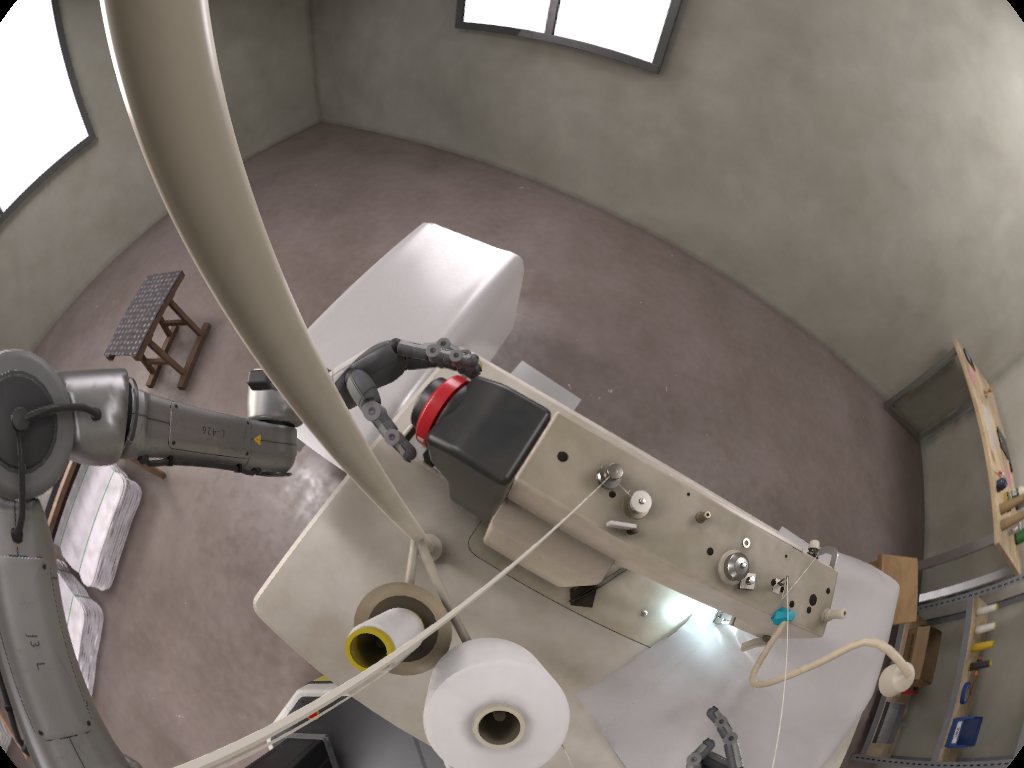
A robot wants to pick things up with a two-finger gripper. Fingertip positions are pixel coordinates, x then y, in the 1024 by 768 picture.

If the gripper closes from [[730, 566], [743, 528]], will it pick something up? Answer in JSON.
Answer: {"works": false, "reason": "finger_hits_object"}

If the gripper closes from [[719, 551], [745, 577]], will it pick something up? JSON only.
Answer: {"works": false, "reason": "finger_hits_object"}

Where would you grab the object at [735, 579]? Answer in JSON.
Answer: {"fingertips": [[719, 585], [751, 558]]}

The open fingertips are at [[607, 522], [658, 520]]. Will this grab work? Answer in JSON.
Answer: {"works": false, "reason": "slips"}

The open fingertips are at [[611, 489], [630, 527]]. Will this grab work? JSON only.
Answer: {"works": false, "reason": "slips"}

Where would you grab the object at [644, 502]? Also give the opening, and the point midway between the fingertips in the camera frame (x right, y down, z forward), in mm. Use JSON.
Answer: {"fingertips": [[618, 507], [654, 500]], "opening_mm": 39, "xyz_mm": [116, 112, 326]}

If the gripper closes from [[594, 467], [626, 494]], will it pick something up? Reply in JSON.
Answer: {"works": true}

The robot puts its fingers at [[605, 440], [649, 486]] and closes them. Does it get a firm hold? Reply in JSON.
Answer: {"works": false, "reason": "misses"}

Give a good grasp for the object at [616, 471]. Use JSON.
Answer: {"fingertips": [[595, 498], [619, 457]]}

